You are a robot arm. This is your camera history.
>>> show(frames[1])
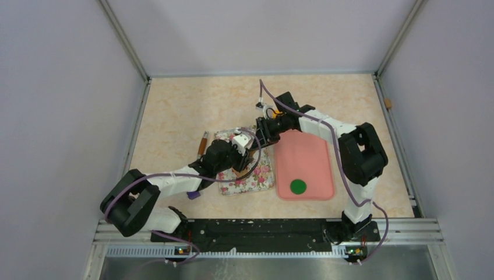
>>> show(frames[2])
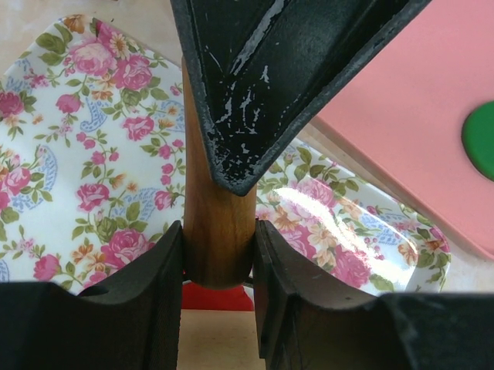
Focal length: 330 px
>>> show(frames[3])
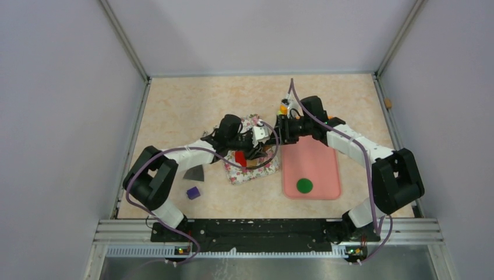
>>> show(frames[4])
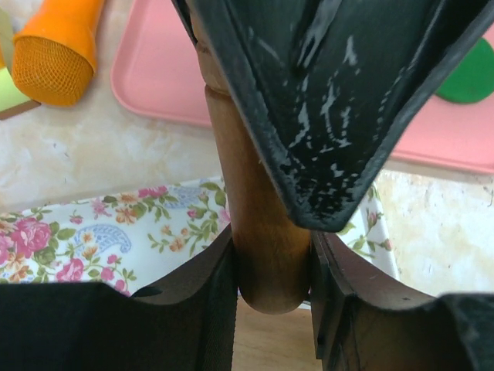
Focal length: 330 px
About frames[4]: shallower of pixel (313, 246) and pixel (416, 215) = pixel (313, 246)
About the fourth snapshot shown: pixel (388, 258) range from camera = 21 centimeters
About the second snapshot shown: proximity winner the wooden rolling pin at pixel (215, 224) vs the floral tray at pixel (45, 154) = the wooden rolling pin
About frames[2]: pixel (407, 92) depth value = 25 centimeters
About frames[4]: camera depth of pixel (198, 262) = 10 centimeters
